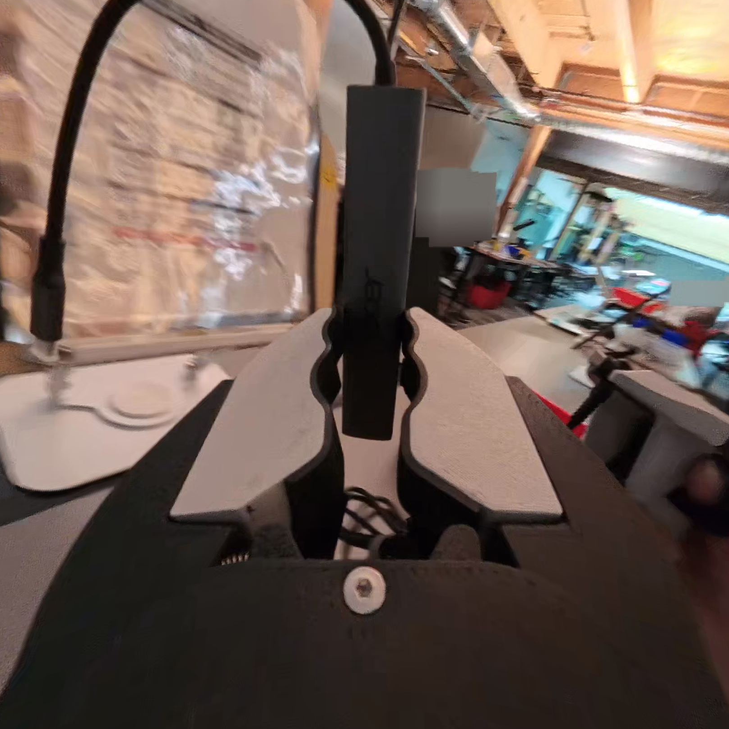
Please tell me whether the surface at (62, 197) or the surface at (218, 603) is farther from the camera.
the surface at (62, 197)
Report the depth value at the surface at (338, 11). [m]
about 4.158 m
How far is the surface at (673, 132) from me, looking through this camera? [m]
about 4.310 m
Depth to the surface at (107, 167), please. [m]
about 0.248 m
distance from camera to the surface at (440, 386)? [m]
about 0.091 m
